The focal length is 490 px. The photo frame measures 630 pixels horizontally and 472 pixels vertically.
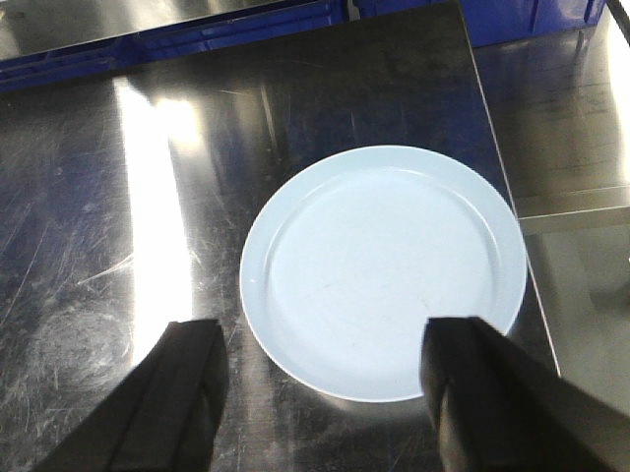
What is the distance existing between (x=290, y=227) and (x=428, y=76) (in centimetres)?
18.7

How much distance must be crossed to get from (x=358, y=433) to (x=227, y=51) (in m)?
0.394

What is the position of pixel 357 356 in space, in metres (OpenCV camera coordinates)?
(0.027, 0.085, 0.303)

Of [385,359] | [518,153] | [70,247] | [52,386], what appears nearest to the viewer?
[385,359]

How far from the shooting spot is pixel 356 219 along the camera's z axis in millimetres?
357

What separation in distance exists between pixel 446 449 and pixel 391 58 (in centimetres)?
41.3

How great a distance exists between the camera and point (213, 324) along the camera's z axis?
10.4 cm

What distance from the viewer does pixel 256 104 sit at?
1.504 feet

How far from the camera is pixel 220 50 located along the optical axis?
51.6 centimetres

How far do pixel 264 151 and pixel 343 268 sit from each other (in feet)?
0.463

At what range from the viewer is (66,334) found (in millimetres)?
363

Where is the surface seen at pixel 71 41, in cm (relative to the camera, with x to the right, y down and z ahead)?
(-23.4, -17.1, 47.5)

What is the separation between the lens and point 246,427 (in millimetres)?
299

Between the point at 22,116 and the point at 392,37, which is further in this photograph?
the point at 22,116

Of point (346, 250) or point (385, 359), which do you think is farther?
point (346, 250)

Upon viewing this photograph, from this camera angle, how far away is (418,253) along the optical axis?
1.086 feet

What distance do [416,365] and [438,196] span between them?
0.123m

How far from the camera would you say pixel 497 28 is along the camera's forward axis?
0.994 m

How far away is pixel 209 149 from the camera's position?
43.9 cm

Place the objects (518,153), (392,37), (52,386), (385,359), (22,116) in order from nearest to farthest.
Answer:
(385,359)
(52,386)
(392,37)
(22,116)
(518,153)

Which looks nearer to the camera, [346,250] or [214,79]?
[346,250]

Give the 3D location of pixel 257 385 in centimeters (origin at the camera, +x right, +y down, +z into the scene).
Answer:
(-3.6, 10.7, 31.1)

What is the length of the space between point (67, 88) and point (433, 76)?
1.281 ft
